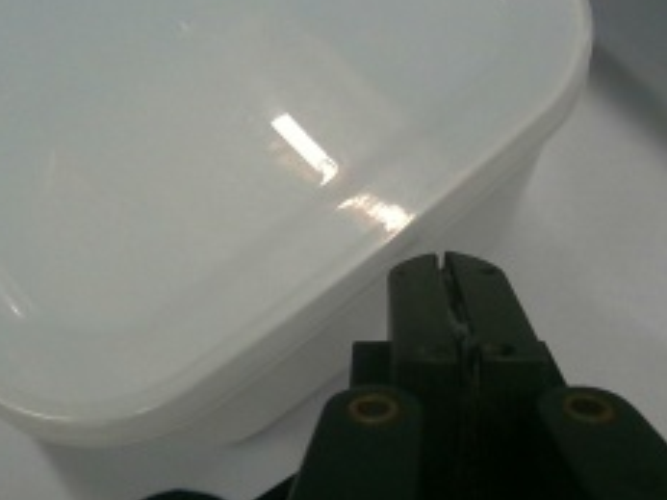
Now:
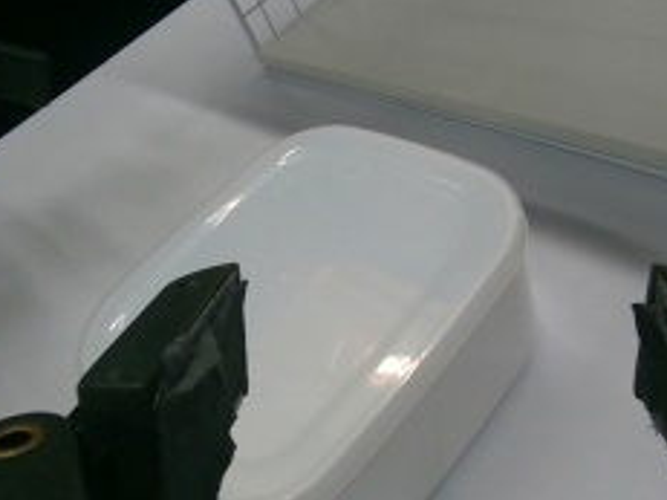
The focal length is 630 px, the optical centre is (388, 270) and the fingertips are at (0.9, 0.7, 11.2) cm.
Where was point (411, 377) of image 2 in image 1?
[385, 246]
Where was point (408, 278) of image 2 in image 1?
[394, 95]
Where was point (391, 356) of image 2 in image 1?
[356, 203]
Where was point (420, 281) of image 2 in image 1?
[410, 106]
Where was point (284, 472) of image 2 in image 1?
[143, 364]
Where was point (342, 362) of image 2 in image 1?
[279, 182]
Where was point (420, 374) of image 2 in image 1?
[396, 245]
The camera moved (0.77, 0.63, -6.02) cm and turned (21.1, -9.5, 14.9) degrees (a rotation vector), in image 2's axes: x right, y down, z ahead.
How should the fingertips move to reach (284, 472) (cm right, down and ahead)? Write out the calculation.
Same point in image 1: (143, 364)
Lens distortion: small
With the camera's turn undone = (143, 364) rotated by (-21.1, 9.5, -14.9) degrees = (297, 670)
Parallax in y = 670 - 472 = 198 px
Pixels from centre = 670 - 270 = 400 px
Depth = (focal length * move down - pixels from centre * move ahead) / parallax = (630 * 0.63 - 400 * (-6.02)) / 198 = (396.9 - (-2408)) / 198 = 2804.9 / 198 = 14.2 cm
Right of the camera = (x - centre x) * depth / focal length = (284 - 388) * 14.2 / 630 = -2.3 cm
Down from the camera = (y - centre y) * depth / focal length = (472 - 270) * 14.2 / 630 = 4.6 cm
Offset = (right, down, depth) - fingertips = (-2.3, 4.6, 14.2) - (0.9, 0.7, 11.2) = (-3.2, 3.9, 3.0) cm
Would closing now pinch that exact spot? no
